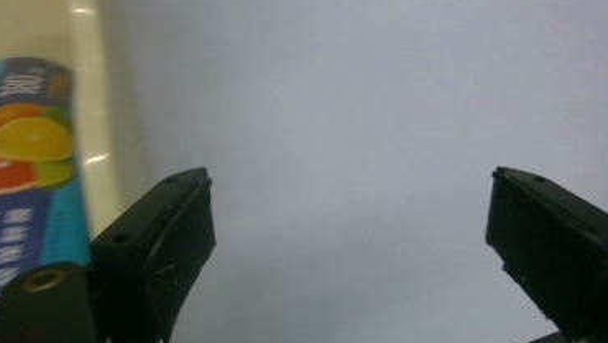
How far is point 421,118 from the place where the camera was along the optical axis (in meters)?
0.326

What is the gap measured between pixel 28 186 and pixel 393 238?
259mm

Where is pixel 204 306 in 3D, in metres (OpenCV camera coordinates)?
(-0.076, 0.103, 0.277)

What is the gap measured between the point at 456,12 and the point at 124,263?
1.218ft

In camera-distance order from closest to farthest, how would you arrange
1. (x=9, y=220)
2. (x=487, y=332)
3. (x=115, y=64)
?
(x=9, y=220)
(x=115, y=64)
(x=487, y=332)

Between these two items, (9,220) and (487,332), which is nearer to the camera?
(9,220)

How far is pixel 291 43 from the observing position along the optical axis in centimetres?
30.0

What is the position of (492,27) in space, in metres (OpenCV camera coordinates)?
(0.190, -0.146, 0.348)

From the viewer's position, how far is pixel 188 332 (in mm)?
274

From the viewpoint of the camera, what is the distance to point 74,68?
0.245 metres

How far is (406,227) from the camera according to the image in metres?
0.319

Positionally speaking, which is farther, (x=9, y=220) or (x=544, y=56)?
(x=544, y=56)

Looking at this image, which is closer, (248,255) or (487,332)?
(248,255)

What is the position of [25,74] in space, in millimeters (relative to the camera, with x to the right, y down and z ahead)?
(-164, -57, 214)

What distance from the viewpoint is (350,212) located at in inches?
12.08

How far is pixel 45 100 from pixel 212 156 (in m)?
0.112

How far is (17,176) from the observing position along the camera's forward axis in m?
0.164

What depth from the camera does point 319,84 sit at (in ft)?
0.999

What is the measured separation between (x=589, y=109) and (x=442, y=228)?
22.3 centimetres

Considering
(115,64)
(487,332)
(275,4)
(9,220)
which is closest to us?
(9,220)

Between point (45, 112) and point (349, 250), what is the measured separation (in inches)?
9.14

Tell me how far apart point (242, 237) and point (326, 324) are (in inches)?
4.02

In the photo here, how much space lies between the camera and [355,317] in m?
0.305
